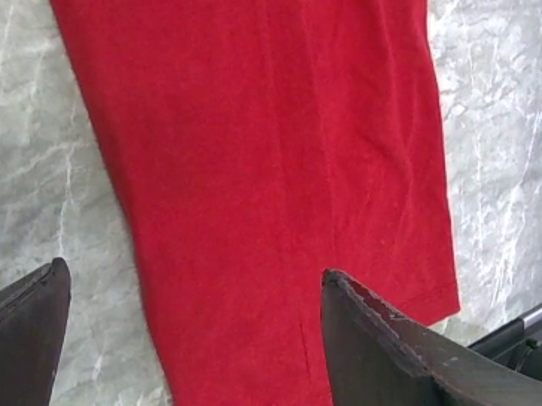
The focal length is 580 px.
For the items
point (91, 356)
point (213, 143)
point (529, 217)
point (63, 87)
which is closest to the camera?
point (63, 87)

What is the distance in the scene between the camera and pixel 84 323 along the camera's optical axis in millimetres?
253

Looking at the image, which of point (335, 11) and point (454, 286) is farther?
point (454, 286)

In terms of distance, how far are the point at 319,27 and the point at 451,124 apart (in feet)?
0.50

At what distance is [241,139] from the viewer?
11.36 inches

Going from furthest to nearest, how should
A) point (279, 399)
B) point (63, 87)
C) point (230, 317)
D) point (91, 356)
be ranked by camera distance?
point (279, 399)
point (230, 317)
point (91, 356)
point (63, 87)

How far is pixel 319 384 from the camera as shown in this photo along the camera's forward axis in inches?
13.79

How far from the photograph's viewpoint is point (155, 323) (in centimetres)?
27.3

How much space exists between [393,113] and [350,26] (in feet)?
0.20

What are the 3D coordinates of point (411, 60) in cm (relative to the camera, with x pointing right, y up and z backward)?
(8.5, 8.7, -36.4)

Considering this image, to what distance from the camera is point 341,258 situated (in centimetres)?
34.9

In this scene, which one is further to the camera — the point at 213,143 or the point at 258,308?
the point at 258,308

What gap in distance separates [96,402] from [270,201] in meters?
0.13

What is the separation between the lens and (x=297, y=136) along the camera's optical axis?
1.018 ft

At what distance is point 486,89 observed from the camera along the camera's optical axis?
17.47 inches

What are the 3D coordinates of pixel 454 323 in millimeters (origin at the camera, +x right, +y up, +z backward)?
(140, -93, -461)

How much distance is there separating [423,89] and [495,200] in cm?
14.3

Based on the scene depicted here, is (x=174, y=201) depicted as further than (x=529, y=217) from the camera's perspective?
No

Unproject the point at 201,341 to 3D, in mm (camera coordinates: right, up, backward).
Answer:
(-35, -70, -291)

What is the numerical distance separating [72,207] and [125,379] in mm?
89

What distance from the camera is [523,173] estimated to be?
499mm

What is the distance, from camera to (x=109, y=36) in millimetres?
238

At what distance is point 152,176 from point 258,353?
119 mm
